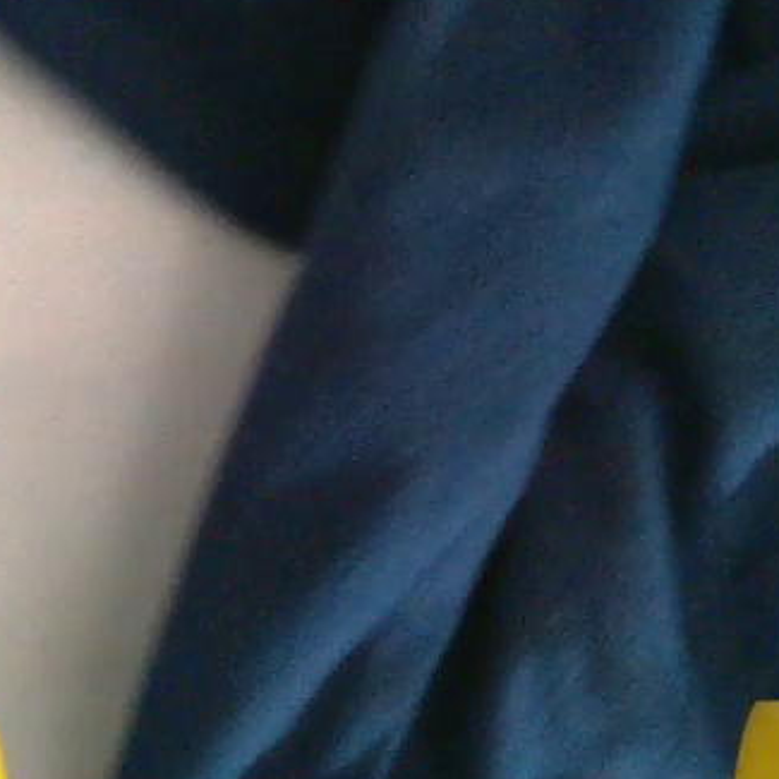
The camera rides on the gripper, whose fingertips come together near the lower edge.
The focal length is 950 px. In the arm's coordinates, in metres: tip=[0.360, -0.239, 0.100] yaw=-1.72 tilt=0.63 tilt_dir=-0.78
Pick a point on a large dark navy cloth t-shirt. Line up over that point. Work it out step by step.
Large dark navy cloth t-shirt: at (593, 382)
Going straight down, the gripper lands at: (224, 650)
Offset right in the image ≈ 0.070 m
Offset up in the image ≈ 0.043 m
Image right, in the arm's axes = (cos(yaw), sin(yaw)) = (cos(-1.72), sin(-1.72)) = (-0.149, -0.989)
Image up, in the arm's axes = (-sin(yaw), cos(yaw)) = (0.989, -0.149)
Move = offset right × image right + offset up × image up = 0.070 × (-0.149, -0.989) + 0.043 × (0.989, -0.149) = (0.032, -0.076) m
New position = tip + move = (0.360, -0.239) + (0.032, -0.076) = (0.392, -0.315) m
Distance to move = √(0.032² + (-0.076)²) = 0.082 m
Lined up to begin with (within 0.02 m)? 0.082 ≥ 0.02, so no
